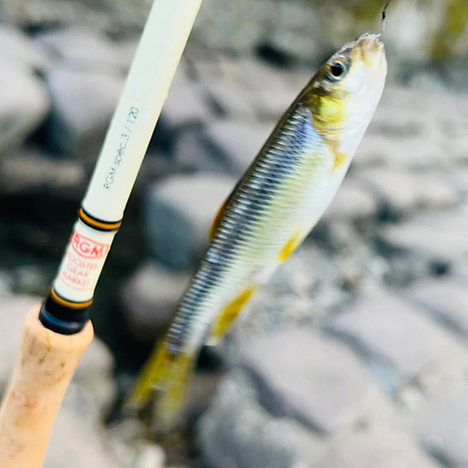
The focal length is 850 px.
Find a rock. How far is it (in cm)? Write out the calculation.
Pixel: (309, 378)
Endpoints: (241, 348), (369, 406)
Apparent span = √((369 - 241)² + (406 - 348)²) = 141 px
Physical span ≈ 28.0 cm
Depth = focal length × physical span / apparent span = 850 × 28.0 / 141 = 168.8 cm
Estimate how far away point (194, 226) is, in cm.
208.9
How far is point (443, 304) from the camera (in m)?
2.05
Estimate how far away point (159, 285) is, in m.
2.17
